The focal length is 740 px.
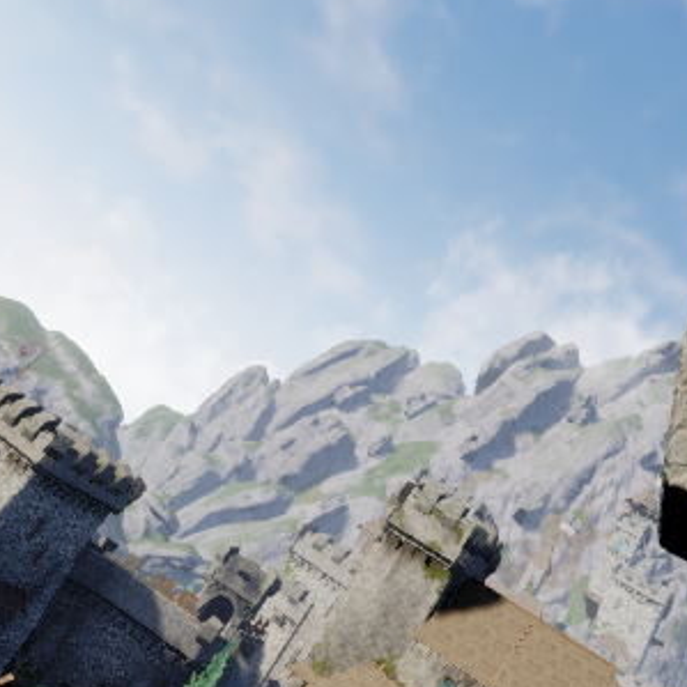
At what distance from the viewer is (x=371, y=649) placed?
5284cm

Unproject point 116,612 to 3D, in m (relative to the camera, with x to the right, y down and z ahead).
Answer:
(-18.72, 22.64, 71.45)

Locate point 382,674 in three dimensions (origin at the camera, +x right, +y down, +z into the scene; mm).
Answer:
(3149, 20840, 50388)

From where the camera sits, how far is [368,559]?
56979 mm

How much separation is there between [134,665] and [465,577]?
32.7 meters

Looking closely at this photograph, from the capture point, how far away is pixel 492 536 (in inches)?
2153

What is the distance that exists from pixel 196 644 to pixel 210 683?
5601mm

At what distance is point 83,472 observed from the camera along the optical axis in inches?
2452

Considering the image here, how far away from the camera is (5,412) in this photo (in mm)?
62583

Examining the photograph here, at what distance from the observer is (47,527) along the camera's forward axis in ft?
207

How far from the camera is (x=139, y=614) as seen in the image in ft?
235

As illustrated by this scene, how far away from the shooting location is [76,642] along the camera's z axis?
71092 millimetres

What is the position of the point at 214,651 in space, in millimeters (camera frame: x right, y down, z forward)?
(-10490, 26897, 72579)

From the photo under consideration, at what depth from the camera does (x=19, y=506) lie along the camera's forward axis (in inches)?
2372

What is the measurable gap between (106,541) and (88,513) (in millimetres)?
11420

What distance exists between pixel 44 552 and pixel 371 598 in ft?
87.4
